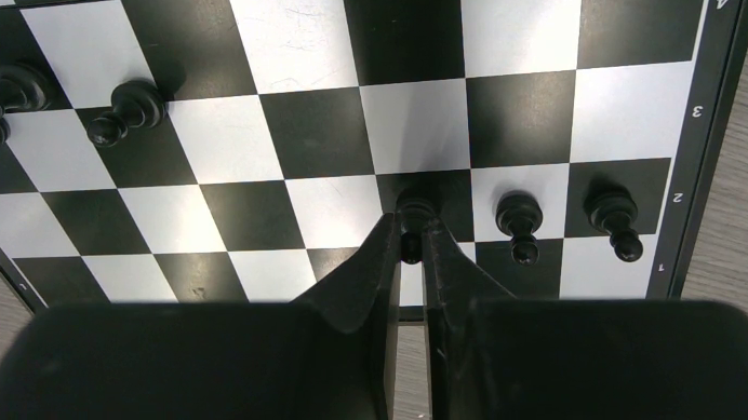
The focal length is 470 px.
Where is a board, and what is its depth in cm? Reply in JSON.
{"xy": [470, 50], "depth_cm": 13.2}
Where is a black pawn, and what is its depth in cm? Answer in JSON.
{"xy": [139, 106], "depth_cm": 14.0}
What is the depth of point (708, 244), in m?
0.18
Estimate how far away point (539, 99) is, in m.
0.14
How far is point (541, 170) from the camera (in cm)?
15.2
